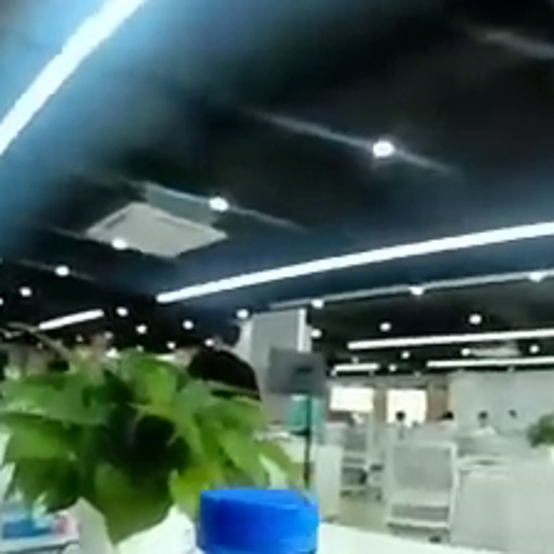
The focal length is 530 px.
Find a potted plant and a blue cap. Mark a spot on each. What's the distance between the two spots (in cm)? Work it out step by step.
Potted plant: pixel (119, 441), depth ≈ 54.7 cm
Blue cap: pixel (255, 528), depth ≈ 15.0 cm
Difference in the image plane ≈ 17.5 cm
Depth difference = 54.7 - 15.0 = 39.7 cm
Total distance = √(difference in the image plane² + depth difference²) = √(17.5² + 39.7²) = 43.4 cm
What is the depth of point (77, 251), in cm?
470.8
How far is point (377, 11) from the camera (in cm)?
214.7
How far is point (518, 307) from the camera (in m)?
4.980
